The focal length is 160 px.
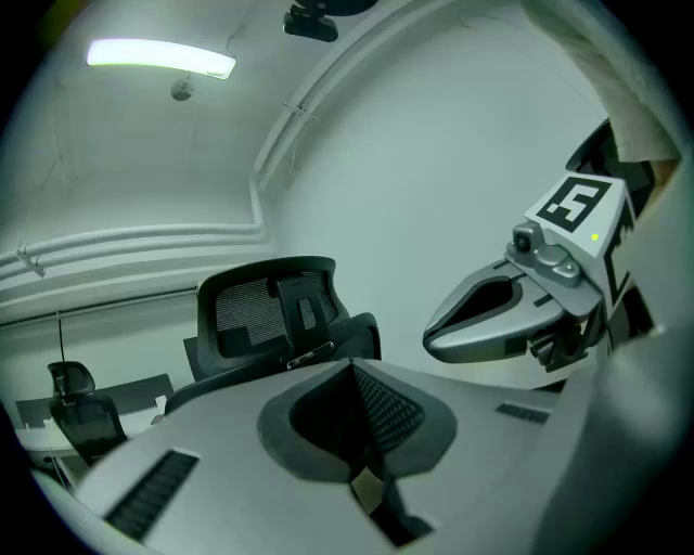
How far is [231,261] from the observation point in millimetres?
1480
